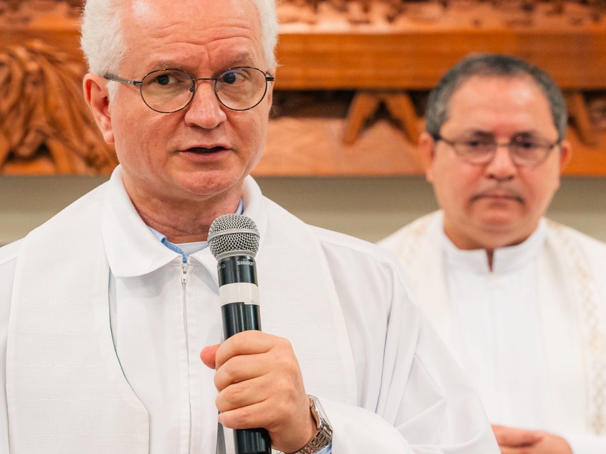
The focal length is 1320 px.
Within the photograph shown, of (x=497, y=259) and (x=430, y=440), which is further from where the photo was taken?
(x=497, y=259)

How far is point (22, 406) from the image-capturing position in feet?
7.28

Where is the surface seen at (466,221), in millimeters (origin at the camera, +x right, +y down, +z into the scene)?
(441, -15, 3556)

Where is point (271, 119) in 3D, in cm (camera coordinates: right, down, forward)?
(-12, -41, 501)

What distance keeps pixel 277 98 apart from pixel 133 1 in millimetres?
2822

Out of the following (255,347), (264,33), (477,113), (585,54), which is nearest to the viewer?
(255,347)

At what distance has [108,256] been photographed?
2294 mm

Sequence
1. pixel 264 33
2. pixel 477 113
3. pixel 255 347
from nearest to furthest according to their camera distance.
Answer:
pixel 255 347
pixel 264 33
pixel 477 113

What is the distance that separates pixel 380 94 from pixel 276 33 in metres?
2.68

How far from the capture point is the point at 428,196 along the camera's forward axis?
205 inches

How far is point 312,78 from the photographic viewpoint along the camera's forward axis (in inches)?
193

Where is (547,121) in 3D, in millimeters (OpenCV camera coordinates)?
(645, -278, 3462)

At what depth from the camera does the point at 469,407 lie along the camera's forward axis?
2.36 metres

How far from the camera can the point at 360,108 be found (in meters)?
4.94

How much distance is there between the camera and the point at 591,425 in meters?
3.48

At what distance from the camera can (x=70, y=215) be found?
7.97 ft

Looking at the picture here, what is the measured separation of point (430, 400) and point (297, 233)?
1.29 ft

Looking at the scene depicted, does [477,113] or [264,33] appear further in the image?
[477,113]

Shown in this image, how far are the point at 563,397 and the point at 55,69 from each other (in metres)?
2.39

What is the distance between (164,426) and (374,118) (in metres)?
2.96

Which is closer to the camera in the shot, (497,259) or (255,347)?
(255,347)

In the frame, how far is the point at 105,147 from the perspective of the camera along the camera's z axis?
4962 mm

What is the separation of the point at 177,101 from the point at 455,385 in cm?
72
